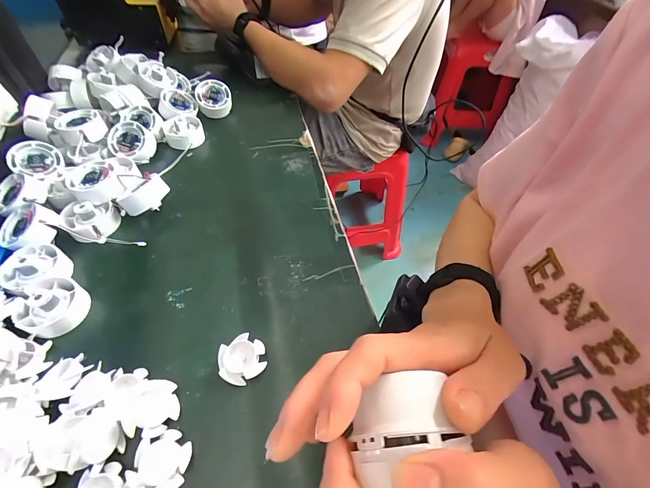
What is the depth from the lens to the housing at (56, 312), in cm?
30.5
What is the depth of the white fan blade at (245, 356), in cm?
28.2
